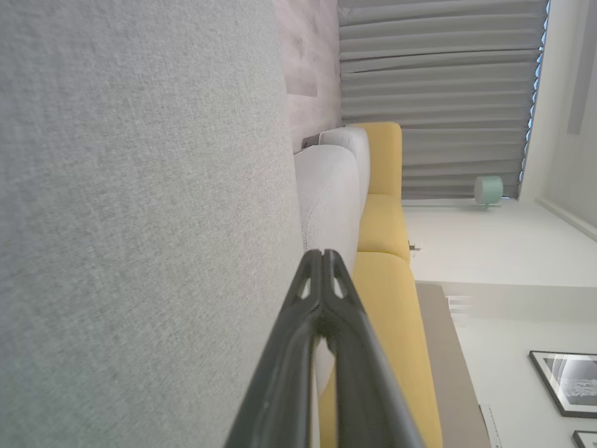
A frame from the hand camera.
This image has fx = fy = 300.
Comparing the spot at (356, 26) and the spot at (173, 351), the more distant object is the spot at (356, 26).
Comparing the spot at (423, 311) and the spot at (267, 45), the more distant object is the spot at (423, 311).
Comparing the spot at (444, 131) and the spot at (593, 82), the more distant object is the spot at (444, 131).
